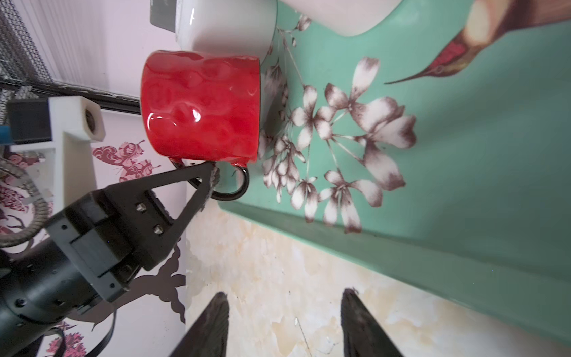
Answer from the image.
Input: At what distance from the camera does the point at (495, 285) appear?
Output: 7.9 cm
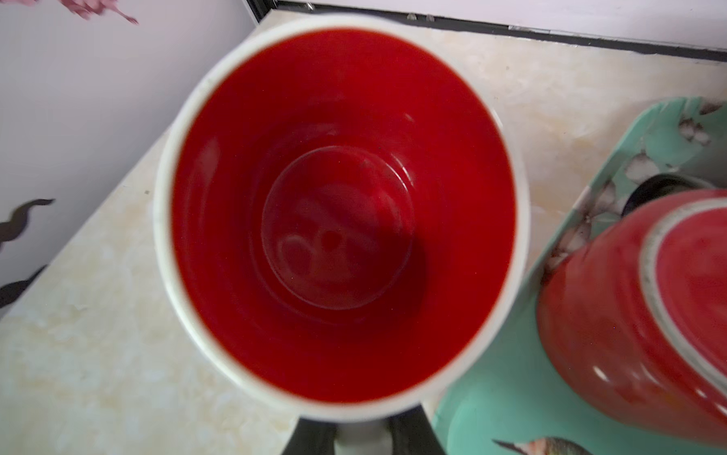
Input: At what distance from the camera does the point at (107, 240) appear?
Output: 30.5 cm
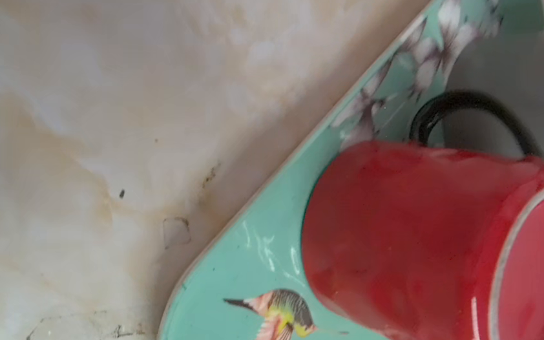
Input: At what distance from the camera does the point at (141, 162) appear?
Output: 16.6 cm
